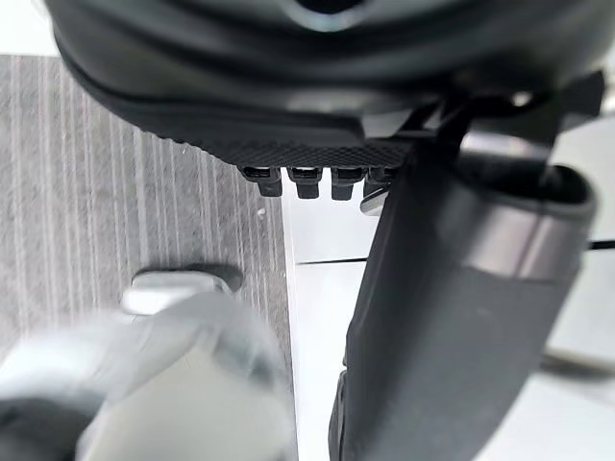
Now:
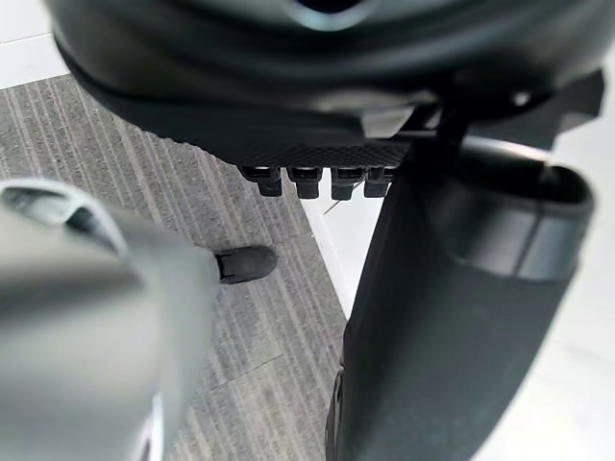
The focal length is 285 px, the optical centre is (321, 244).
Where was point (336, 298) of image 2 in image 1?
[289, 341]
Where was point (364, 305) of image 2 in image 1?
on the gripper
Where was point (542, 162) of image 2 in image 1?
on the gripper
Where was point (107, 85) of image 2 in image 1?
on the gripper
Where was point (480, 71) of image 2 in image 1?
on the gripper
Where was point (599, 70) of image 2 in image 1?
on the gripper
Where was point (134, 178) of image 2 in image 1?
[133, 173]
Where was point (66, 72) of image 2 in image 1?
hidden
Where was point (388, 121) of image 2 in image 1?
on the gripper
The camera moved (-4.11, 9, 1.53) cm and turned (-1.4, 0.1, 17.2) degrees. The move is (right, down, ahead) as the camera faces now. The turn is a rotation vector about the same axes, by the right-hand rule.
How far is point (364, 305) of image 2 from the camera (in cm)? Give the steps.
In image 1: it moves with the camera, so can't triangulate
Depth by eye ~ 5.8 cm
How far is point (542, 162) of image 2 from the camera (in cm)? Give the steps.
In image 1: it moves with the camera, so can't triangulate
Depth by eye ~ 4.6 cm
